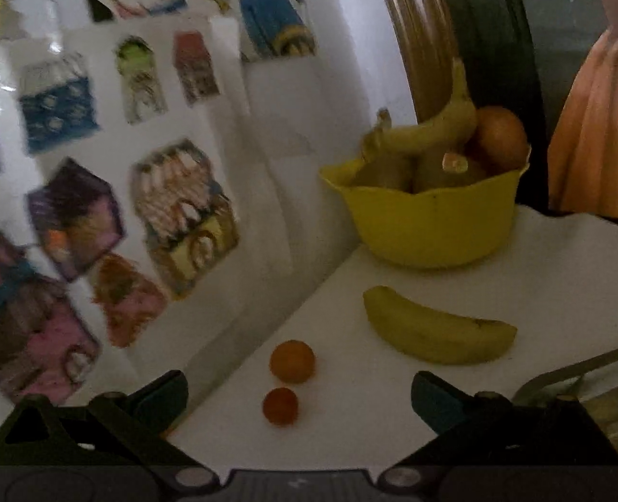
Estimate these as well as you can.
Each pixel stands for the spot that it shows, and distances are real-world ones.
measured distance the spot at (358, 3) to the spot at (360, 396):
18 inches
measured distance the spot at (36, 101) to the spot at (440, 169):
11 inches
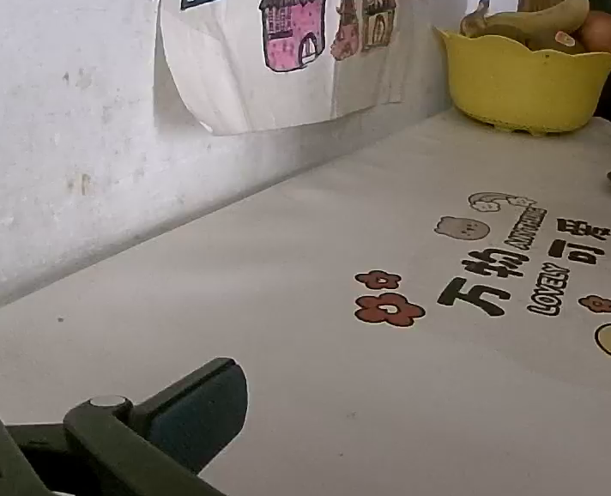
measured distance the spot at (172, 33) to the spot at (231, 341):
7 inches
measured distance the spot at (465, 269) to the spot at (175, 164):
7 inches
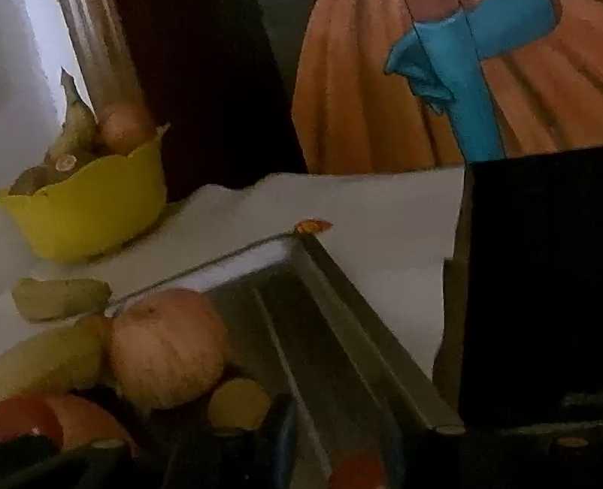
measured distance the spot at (416, 21) to the spot at (380, 229):
17 inches
measured distance the spot at (17, 27) to the spot at (6, 410):
24 inches
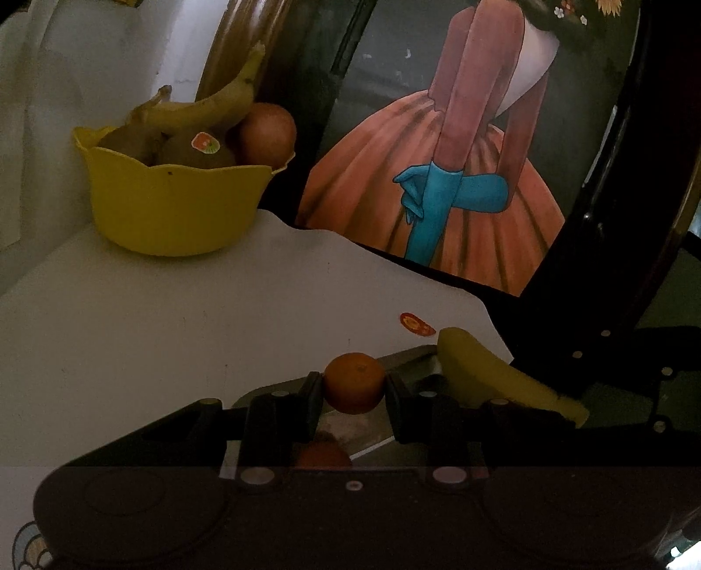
measured distance the spot at (504, 104) to the spot at (535, 172):
7 inches
measured distance the spot at (94, 447) to the spot at (260, 304):
7 inches
